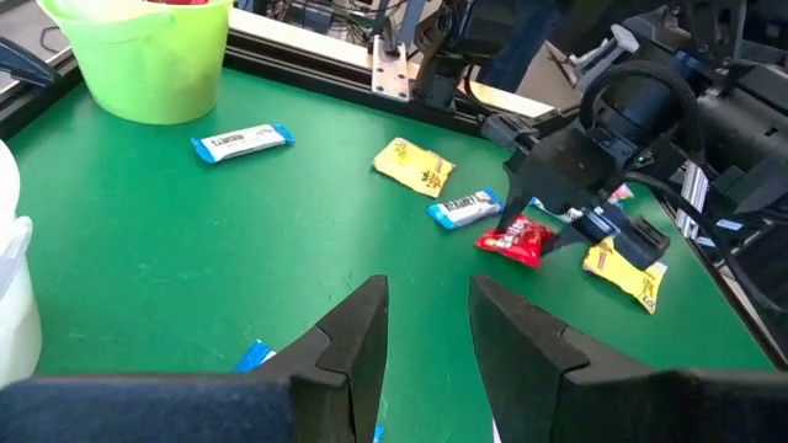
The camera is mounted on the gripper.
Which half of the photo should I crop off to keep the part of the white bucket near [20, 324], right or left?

right

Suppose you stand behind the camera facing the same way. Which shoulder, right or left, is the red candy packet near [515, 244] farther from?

left

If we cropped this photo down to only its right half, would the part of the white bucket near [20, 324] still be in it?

no

